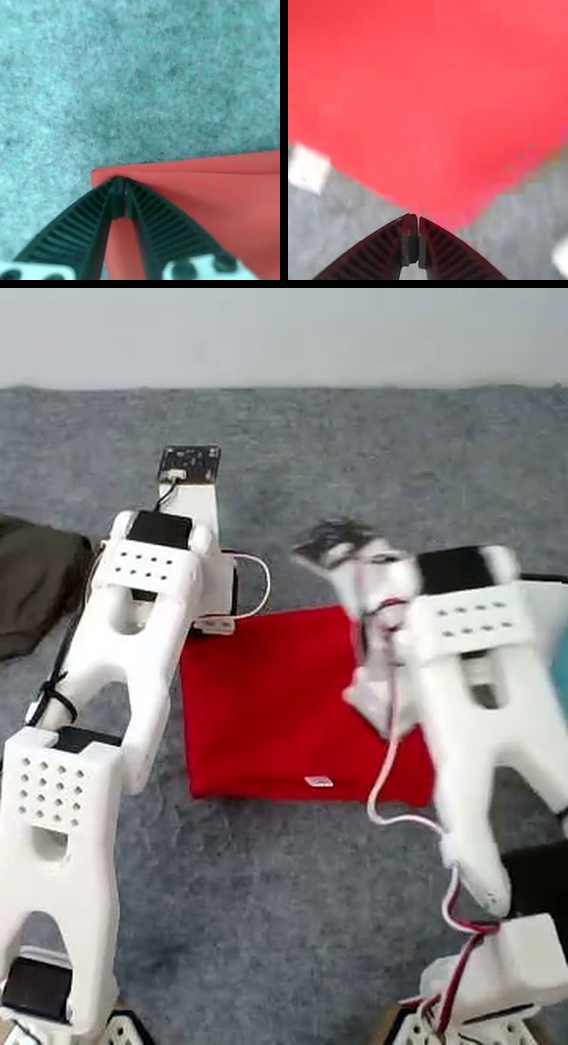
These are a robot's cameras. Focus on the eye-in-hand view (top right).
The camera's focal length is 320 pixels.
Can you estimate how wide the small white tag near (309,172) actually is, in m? About 0.022 m.
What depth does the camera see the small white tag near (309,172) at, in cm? About 18.5 cm.
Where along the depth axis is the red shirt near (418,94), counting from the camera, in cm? About 16.5 cm.
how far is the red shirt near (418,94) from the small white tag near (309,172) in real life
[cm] About 7.7 cm.
